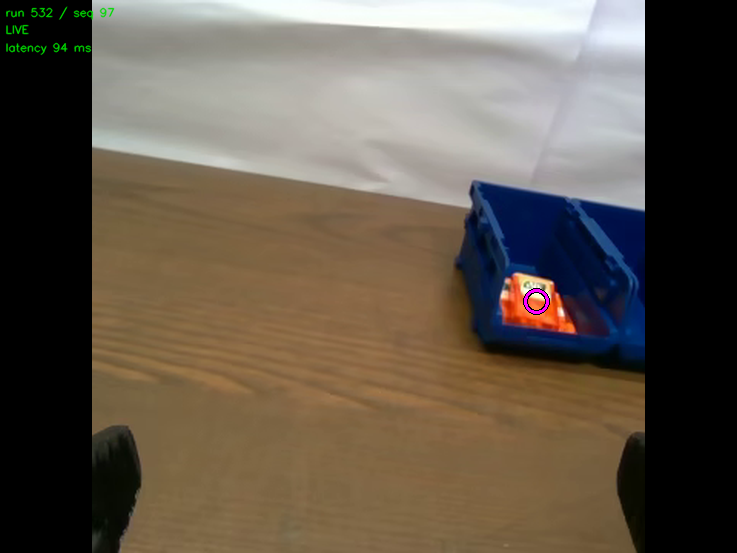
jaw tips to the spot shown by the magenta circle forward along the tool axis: 288 millimeters
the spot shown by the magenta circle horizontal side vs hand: Right
